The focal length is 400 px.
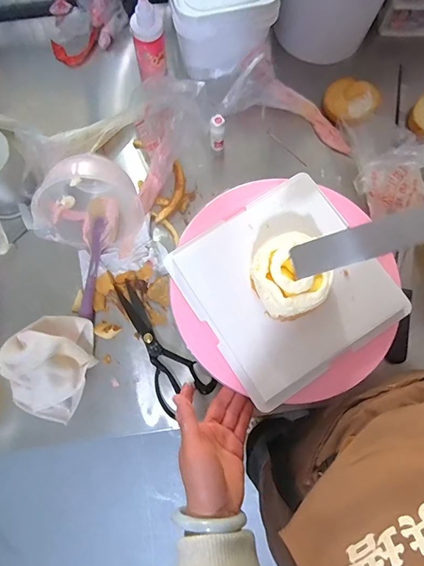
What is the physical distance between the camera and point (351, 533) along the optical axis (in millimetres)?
285

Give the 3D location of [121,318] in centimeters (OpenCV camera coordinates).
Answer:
(-14.2, 5.6, 62.0)

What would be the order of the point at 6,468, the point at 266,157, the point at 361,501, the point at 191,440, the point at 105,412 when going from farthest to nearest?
the point at 6,468 > the point at 266,157 > the point at 105,412 > the point at 191,440 > the point at 361,501

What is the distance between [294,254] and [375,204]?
333 mm

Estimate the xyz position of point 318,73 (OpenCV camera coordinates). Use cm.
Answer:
(22.1, -43.3, 81.6)

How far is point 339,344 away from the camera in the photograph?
479mm

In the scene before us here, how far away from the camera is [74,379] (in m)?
0.569

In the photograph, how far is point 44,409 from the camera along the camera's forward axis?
0.573 m

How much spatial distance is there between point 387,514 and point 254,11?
0.681m

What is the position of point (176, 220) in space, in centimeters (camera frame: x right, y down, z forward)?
(-5.9, -10.6, 66.5)

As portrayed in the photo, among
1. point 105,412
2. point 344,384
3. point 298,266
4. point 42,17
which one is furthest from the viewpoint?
point 42,17

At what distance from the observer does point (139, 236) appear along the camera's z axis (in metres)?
0.650

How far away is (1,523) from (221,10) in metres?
1.517

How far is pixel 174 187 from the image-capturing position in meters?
0.675

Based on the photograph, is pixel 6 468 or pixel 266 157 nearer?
pixel 266 157

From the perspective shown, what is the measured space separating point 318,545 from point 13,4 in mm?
987

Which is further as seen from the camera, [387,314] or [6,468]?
[6,468]

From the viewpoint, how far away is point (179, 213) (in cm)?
66.7

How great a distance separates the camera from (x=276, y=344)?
1.588ft

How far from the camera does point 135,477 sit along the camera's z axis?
151.0 cm

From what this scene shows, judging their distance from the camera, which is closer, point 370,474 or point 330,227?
point 370,474

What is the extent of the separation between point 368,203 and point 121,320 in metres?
0.438

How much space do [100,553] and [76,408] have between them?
1135 millimetres
